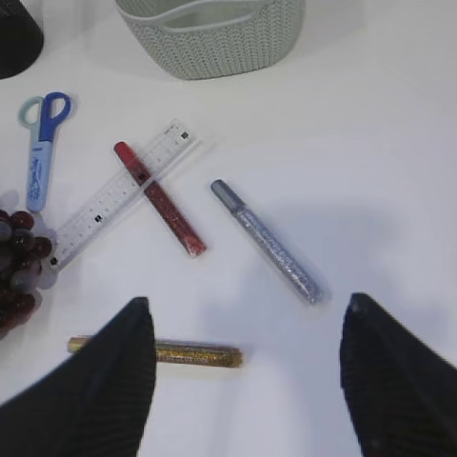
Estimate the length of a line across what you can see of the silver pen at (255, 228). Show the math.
True size: about 12.7 cm
Edges: (213, 182), (319, 300)
Size in the image = sqrt((319 - 213)^2 + (300 - 182)^2) = 159 px
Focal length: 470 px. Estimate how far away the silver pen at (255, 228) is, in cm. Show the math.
Distance = focal length * true size / size in the image = 470 * 12.7 / 159 = 37.5 cm
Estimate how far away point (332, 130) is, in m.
0.396
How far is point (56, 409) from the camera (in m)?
0.071
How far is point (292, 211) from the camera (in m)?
0.373
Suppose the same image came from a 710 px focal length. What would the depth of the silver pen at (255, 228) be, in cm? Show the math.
Distance = focal length * true size / size in the image = 710 * 12.7 / 159 = 56.7 cm
